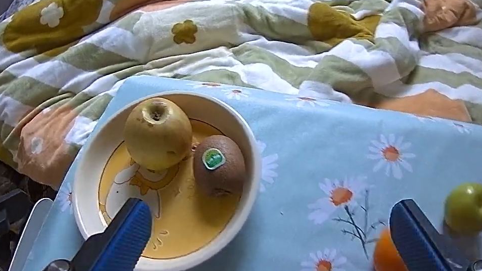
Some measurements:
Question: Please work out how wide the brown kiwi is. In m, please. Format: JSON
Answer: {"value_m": 0.048}

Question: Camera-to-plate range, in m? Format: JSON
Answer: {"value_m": 0.274}

